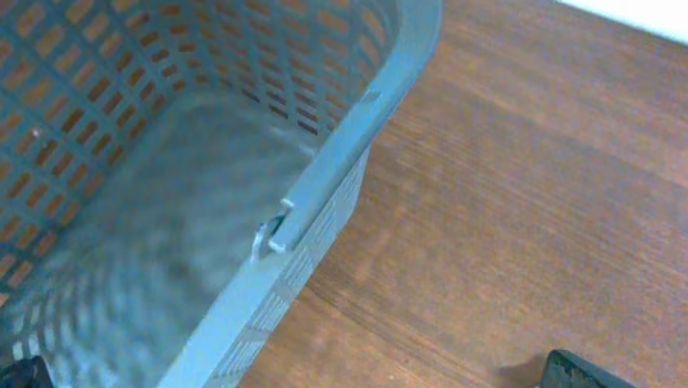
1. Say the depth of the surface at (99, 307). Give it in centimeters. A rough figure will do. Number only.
45
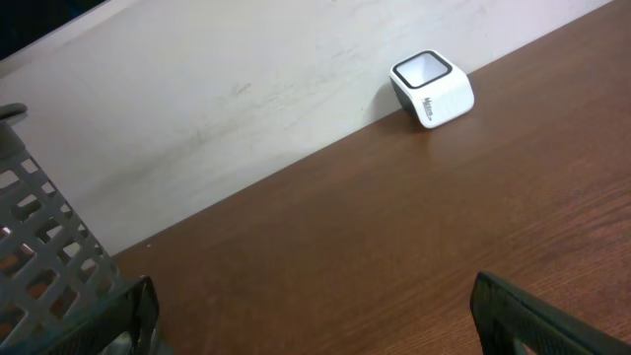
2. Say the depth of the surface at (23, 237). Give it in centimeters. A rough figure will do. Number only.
23
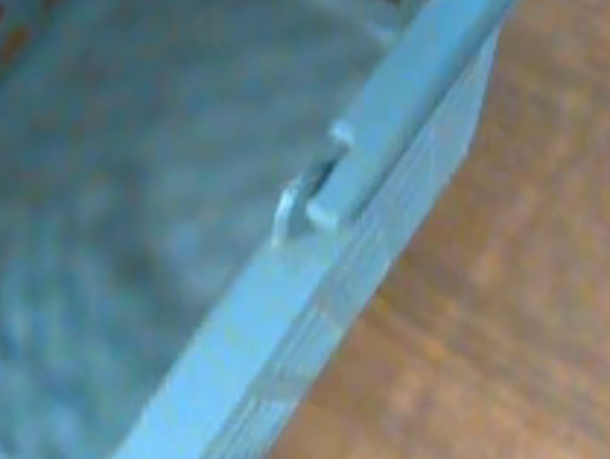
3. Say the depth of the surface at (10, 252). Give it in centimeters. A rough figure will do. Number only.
50
